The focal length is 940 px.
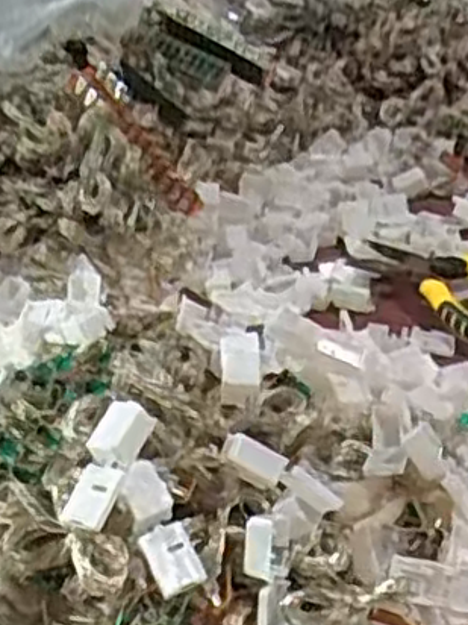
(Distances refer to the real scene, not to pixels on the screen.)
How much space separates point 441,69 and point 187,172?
1.020 ft

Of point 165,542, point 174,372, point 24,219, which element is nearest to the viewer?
point 165,542

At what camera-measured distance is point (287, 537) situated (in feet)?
1.278

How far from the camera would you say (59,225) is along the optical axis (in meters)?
0.627

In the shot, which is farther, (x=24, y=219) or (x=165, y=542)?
(x=24, y=219)

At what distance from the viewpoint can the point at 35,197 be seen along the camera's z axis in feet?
2.113

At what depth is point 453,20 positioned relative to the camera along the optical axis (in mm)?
947

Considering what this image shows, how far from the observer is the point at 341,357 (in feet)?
1.760

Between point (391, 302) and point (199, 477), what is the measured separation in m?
0.303

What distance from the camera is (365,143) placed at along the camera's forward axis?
0.809m

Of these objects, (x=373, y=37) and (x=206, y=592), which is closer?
(x=206, y=592)

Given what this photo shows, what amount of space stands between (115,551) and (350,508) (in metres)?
0.130

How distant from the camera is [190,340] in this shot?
469 mm

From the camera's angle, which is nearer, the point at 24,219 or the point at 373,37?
the point at 24,219

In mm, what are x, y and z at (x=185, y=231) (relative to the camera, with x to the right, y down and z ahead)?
(-34, -54, 659)

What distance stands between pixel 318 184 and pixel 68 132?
0.217 meters

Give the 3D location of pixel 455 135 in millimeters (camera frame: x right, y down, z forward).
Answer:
(189, -148, 834)

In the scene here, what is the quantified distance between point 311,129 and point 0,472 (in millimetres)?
519

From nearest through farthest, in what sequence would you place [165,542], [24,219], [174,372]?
1. [165,542]
2. [174,372]
3. [24,219]

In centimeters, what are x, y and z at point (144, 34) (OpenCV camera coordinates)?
(-7.9, -24.0, 85.7)

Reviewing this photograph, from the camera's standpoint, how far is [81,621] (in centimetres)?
39.1

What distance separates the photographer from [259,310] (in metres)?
0.592

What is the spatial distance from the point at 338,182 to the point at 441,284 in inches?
7.64
